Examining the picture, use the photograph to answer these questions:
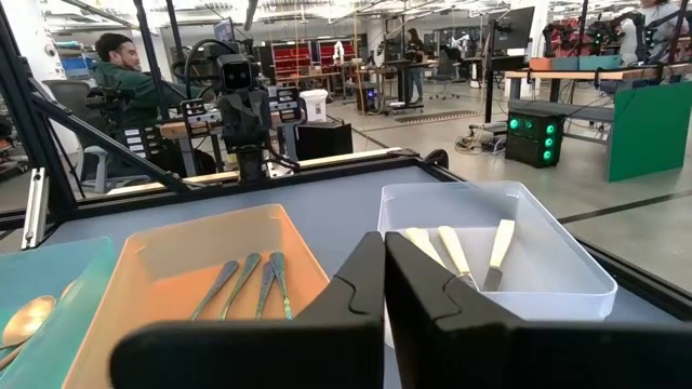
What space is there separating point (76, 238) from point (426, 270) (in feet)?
2.290

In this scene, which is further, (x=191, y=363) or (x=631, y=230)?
(x=631, y=230)

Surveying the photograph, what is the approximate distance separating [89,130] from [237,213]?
393 mm

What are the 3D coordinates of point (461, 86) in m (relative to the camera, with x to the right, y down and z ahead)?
(1.758, -1.627, 5.317)

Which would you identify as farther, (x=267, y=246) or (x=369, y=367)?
(x=267, y=246)

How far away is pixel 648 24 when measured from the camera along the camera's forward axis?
2748 millimetres

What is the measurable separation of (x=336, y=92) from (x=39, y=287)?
4716mm

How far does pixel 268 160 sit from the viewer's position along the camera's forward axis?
76.1 centimetres

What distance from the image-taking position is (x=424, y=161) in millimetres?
760

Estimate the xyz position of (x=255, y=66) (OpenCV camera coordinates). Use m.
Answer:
(-0.143, -0.205, 0.562)

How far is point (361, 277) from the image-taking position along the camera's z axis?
0.074 meters

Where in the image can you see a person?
(114, 65)

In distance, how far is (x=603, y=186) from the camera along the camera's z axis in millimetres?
2768

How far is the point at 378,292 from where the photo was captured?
0.068 meters

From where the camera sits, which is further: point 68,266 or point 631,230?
point 631,230

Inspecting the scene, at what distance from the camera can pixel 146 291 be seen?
408mm

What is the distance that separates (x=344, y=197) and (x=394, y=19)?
4742mm

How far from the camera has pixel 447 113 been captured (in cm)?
524.9
